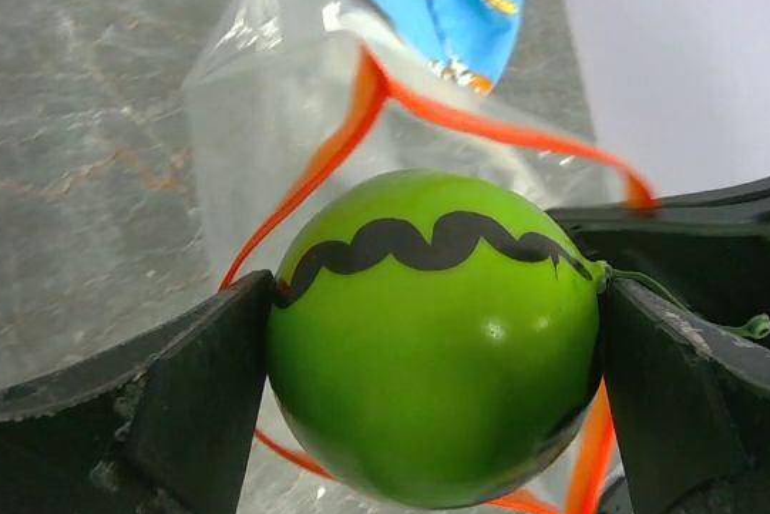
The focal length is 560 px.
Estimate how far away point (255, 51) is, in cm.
33.3
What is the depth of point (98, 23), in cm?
26.3
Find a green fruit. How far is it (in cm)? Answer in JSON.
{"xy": [429, 365], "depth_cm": 10.3}
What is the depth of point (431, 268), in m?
0.11
